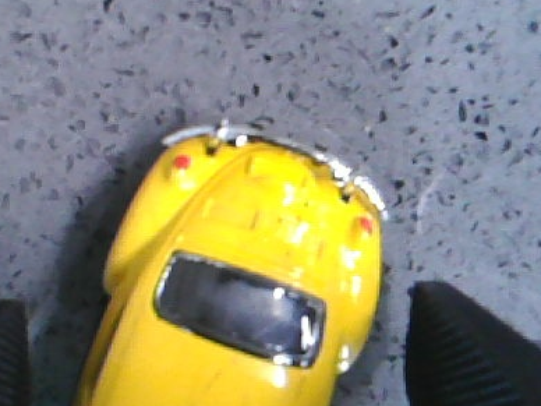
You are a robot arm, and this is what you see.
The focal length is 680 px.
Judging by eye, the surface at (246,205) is eleven centimetres from the camera.
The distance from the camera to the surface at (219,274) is eleven centimetres.
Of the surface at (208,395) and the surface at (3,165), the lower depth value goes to the surface at (208,395).
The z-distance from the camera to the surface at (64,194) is thirteen centimetres.
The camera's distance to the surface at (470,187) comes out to thirteen centimetres.
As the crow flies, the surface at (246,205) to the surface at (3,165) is five centimetres.
